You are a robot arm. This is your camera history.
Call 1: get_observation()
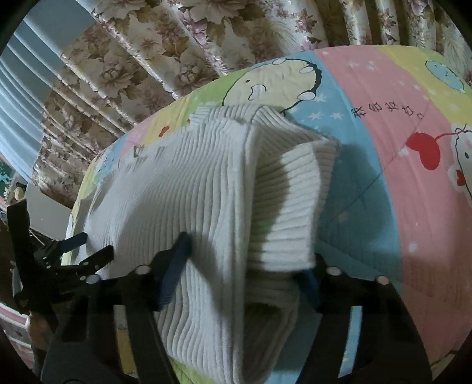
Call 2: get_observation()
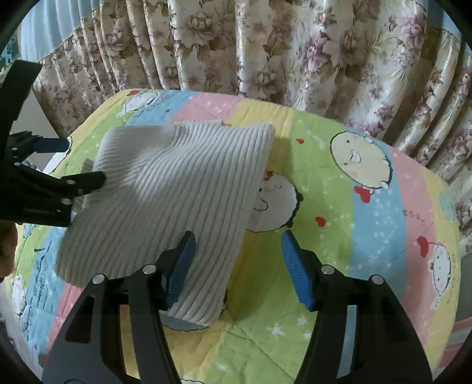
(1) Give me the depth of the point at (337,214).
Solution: From the lens, the point at (337,214) is about 0.21 metres away.
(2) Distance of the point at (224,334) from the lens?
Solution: Seen from the camera, the point at (224,334) lies at a depth of 0.14 metres.
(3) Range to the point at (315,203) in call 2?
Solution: Judging by eye, the point at (315,203) in call 2 is 0.22 metres from the camera.
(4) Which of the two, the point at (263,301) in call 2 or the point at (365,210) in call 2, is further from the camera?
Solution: As for the point at (263,301) in call 2 and the point at (365,210) in call 2, the farther away is the point at (365,210) in call 2.
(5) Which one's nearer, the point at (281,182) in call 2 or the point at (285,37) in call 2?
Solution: In the depth comparison of the point at (281,182) in call 2 and the point at (285,37) in call 2, the closer one is the point at (281,182) in call 2.
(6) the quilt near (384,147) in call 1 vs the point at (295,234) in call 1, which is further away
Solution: Of the quilt near (384,147) in call 1 and the point at (295,234) in call 1, the one with the larger depth is the quilt near (384,147) in call 1.
